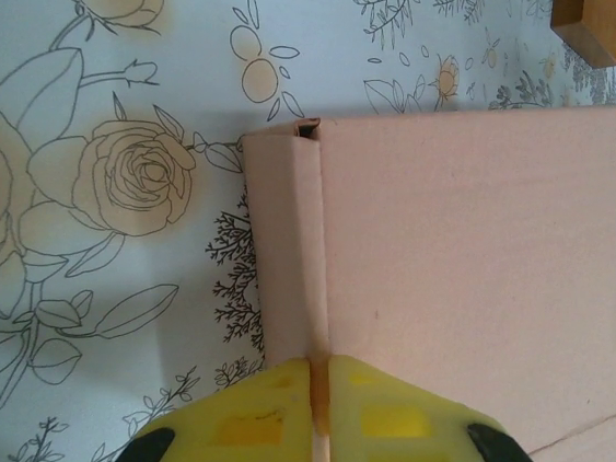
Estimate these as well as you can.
Prompt: What's the z-distance of point (479,333) from the camera?
a: 7.1 centimetres b: 11.9 centimetres c: 19.9 centimetres d: 4.3 centimetres
Response: b

Prompt: How far from the camera would you say the upright folded side wall seen at (287,245) is?
a: 9.7 centimetres b: 16.9 centimetres c: 29.4 centimetres d: 5.6 centimetres
Response: a

Prompt: i need the depth for point (442,104)
a: 40.2 centimetres b: 3.9 centimetres c: 18.5 centimetres d: 8.5 centimetres
Response: c

Prompt: What distance separates point (234,103) from the camera?
a: 11.1 centimetres b: 40.7 centimetres c: 21.3 centimetres d: 5.8 centimetres
Response: a

